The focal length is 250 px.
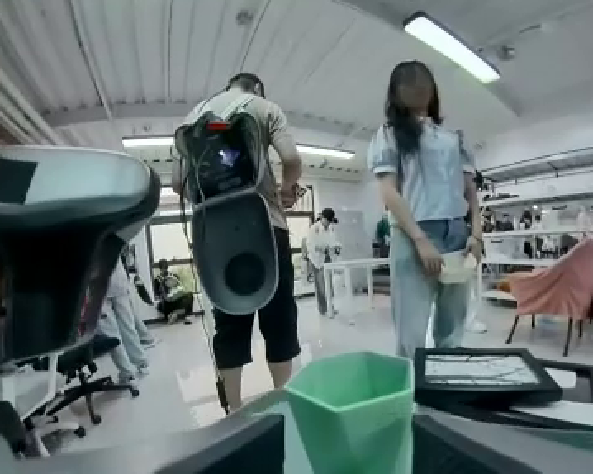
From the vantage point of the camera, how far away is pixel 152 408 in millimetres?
1299

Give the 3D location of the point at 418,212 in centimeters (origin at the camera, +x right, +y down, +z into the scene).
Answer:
(45.5, -10.8, 88.1)

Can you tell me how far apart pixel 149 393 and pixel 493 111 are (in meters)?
5.05

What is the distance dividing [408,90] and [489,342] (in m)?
2.06

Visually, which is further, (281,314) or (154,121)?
(154,121)

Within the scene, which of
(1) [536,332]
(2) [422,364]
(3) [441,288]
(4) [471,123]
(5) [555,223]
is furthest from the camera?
(4) [471,123]

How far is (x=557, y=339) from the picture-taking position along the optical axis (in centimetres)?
134.4

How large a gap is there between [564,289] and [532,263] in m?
1.50

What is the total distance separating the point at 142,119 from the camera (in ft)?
9.66

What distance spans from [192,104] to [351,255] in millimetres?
3872

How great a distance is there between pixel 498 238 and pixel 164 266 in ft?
17.94

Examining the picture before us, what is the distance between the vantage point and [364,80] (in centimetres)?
279.6

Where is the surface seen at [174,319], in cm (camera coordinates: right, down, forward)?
(-207.6, 128.8, 386.5)

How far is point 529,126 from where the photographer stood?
2942mm

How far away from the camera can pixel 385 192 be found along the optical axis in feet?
3.08

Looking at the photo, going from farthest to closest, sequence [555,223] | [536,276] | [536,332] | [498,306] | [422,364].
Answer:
[498,306] > [555,223] > [536,332] > [536,276] > [422,364]

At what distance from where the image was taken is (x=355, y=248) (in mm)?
5280

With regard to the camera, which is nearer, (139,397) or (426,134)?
(426,134)

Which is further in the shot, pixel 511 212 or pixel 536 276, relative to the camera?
pixel 511 212

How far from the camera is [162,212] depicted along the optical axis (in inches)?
191.97

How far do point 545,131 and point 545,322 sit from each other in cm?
307.5

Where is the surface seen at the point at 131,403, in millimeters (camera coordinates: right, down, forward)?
(-1205, 1073, 1354)

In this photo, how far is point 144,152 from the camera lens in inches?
166.32
